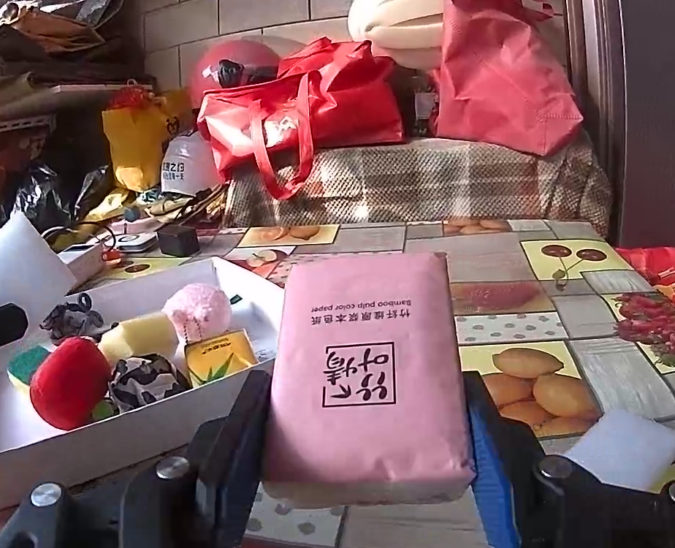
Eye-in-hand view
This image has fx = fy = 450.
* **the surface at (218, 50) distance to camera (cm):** 95.9
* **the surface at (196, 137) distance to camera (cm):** 101.6
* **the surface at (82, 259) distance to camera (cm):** 59.8
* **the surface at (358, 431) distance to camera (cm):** 9.9
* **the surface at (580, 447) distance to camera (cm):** 20.4
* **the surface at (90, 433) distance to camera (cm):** 22.4
